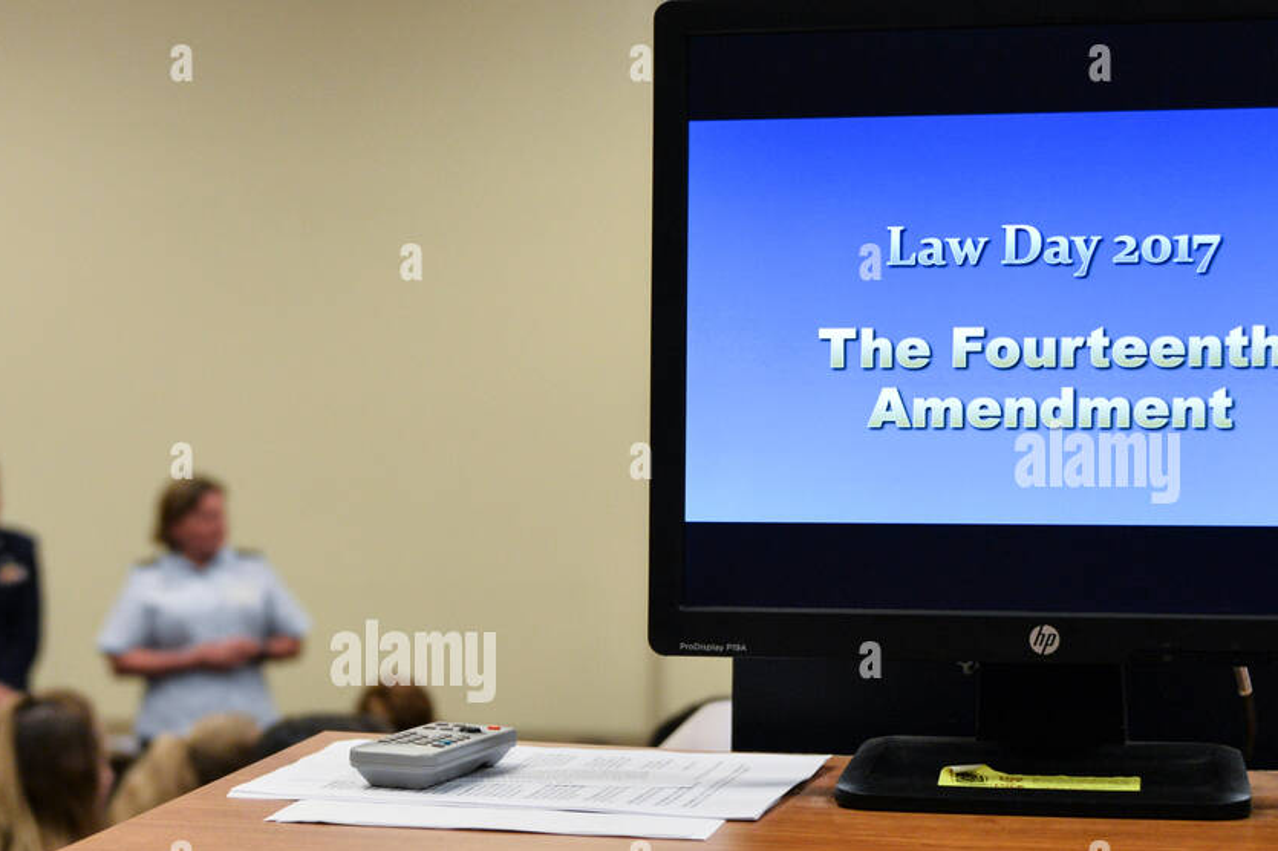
Question: Estimate the camera's range to the gray remote control. Answer in m.
Answer: 2.03

Question: How far away does the surface at (1111, 74) sit from the point where this was shot in m?
Answer: 1.97

Question: If I drew a straight line from the monitor stand base located at (1047, 759) to the surface at (1111, 74), how long would it be in m?
Answer: 0.45

